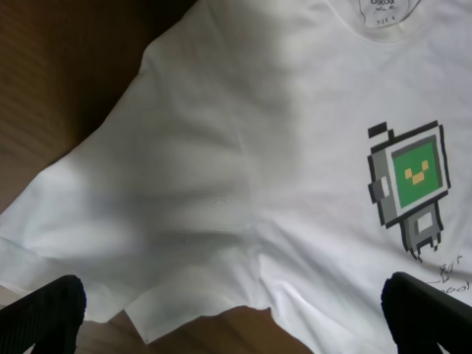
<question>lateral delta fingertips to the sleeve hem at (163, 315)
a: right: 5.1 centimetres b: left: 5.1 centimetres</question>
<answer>b</answer>
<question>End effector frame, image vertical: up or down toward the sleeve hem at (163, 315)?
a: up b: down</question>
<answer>b</answer>
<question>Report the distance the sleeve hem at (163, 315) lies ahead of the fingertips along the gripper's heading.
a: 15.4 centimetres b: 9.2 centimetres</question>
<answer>b</answer>
